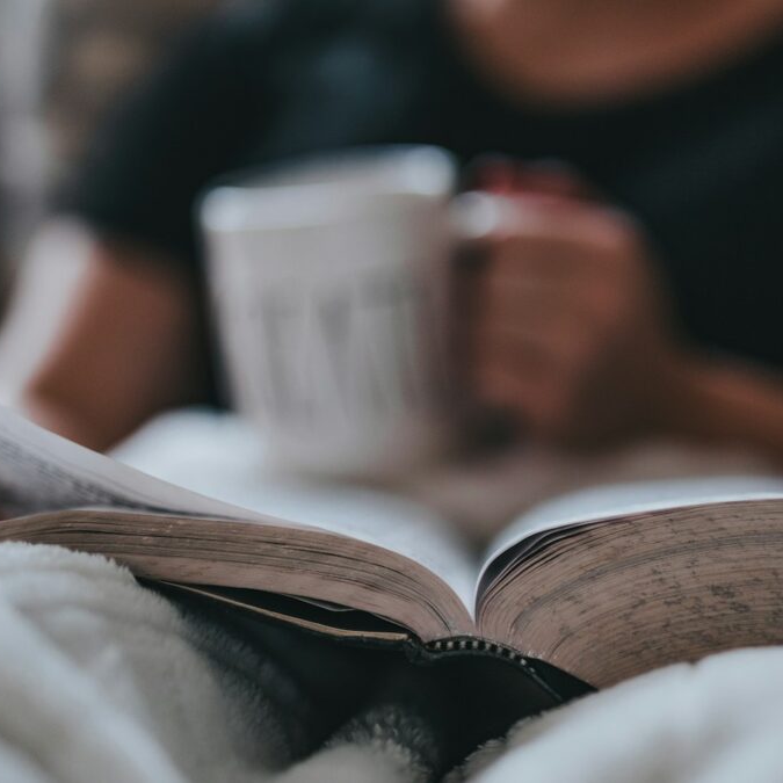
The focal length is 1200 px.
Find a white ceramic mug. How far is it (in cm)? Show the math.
Location: (340, 309)
Endpoints: (328, 158), (352, 476)
Size in pixels = √((352 − 328)² + (476 − 158)²) = 319 px
Actual size ≈ 11.2 cm
Depth = focal length × actual size ÷ size in pixels = 1200 × 11.2 ÷ 319 = 42.1 cm
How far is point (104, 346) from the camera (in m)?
0.591
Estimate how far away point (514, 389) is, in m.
0.481
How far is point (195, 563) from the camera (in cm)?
26.5
